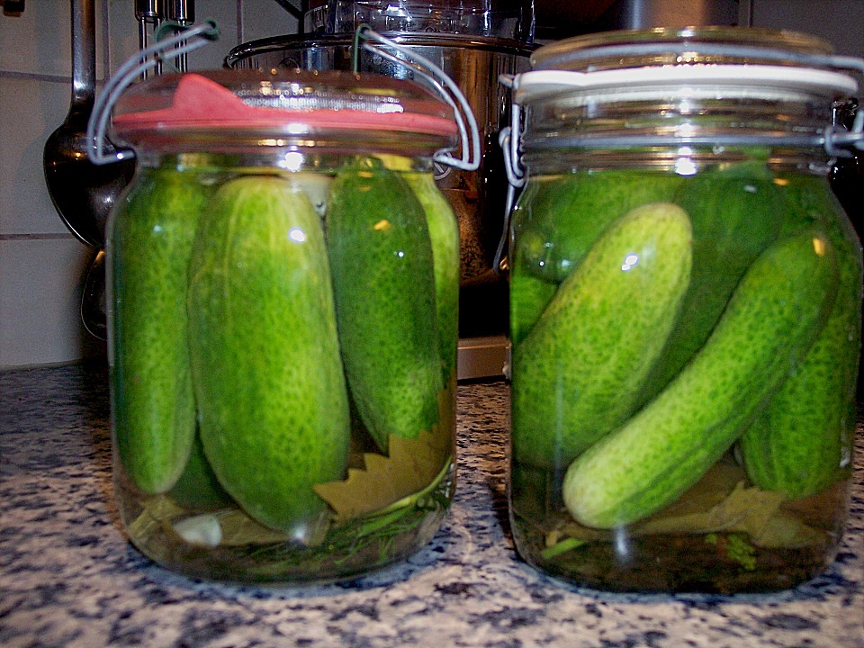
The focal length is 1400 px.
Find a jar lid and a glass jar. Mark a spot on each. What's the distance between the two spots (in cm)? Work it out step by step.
Jar lid: at (280, 110), depth ≈ 42.5 cm
Glass jar: at (283, 322), depth ≈ 42.7 cm
Difference in the image plane ≈ 6.4 cm
Depth difference = 42.7 − 42.5 = 0.2 cm
Straight-line distance = √(difference in the image plane² + depth difference²) = √(6.4² + 0.2²) = 6.4 cm
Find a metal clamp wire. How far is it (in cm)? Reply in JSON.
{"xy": [129, 77], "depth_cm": 45.5}
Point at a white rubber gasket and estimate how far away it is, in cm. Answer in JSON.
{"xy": [683, 83], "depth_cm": 42.4}
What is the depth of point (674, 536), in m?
0.436
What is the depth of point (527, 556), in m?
0.467
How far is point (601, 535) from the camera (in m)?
0.439
